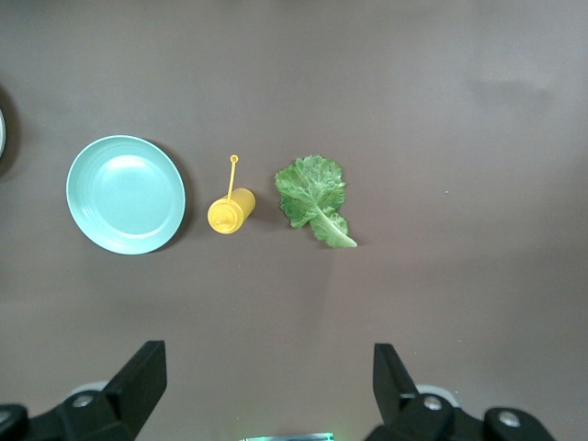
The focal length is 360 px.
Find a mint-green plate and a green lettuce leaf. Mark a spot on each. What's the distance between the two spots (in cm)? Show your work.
Mint-green plate: at (125, 192), depth: about 60.6 cm
Green lettuce leaf: at (310, 187), depth: about 58.9 cm
Difference across the image: about 31.7 cm
Depth difference = 60.6 - 58.9 = 1.7 cm
Distance = sqrt(difference across the image^2 + depth difference^2) = sqrt(31.7^2 + 1.7^2) = 31.7 cm
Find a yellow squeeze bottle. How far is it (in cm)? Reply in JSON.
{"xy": [230, 211], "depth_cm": 46.3}
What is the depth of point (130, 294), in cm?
64.8
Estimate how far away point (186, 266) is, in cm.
63.7
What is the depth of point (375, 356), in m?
0.147
